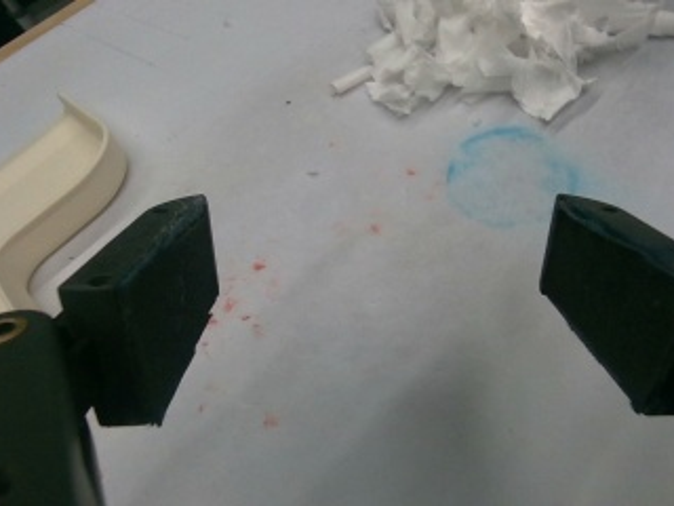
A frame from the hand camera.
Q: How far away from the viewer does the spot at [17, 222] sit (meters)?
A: Somewhere near 0.232 meters.
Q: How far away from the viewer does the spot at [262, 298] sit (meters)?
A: Somewhere near 0.166 meters.
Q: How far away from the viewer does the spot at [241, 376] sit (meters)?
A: Somewhere near 0.151 meters.
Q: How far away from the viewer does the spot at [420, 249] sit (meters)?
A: Somewhere near 0.159 meters.
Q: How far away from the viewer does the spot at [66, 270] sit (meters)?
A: Somewhere near 0.204 meters.
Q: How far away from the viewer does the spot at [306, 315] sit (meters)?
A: Somewhere near 0.157 meters.
